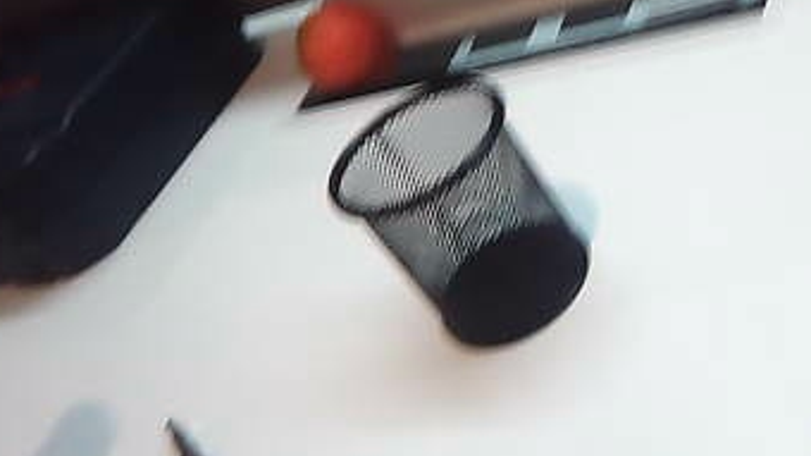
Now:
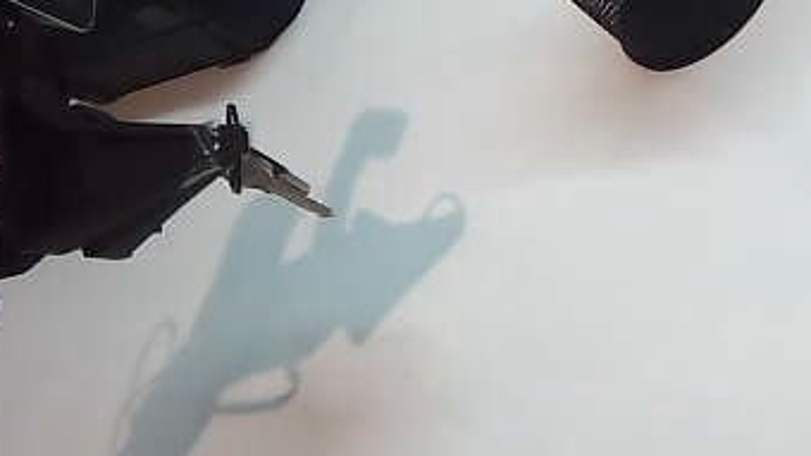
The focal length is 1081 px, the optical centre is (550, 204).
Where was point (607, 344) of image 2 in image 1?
out of view
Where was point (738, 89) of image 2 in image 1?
[537, 376]
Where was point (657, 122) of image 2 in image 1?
[463, 395]
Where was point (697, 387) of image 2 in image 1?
out of view
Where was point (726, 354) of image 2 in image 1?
out of view
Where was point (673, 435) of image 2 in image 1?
out of view
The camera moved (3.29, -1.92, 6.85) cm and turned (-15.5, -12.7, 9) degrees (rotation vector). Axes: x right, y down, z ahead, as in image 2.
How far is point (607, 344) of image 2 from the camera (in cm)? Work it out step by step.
In image 1: out of view, so can't triangulate
Depth ≈ 40.0 cm
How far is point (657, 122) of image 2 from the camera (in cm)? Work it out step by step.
In image 1: (463, 395)
Lens distortion: small
Corrected for the turn = (463, 395) rotated by (15.5, 12.7, -9) degrees = (712, 93)
Parallax in x = 712 - 657 = 55 px
Pixels from centre = 712 - 550 = 162 px
Depth = (focal length * move right - pixels from centre * move ahead) / parallax = (1081 * 3.29 - 162 * 6.85) / 55 = (3556.49 - 1109.7) / 55 = 2446.79 / 55 = 44.5 cm
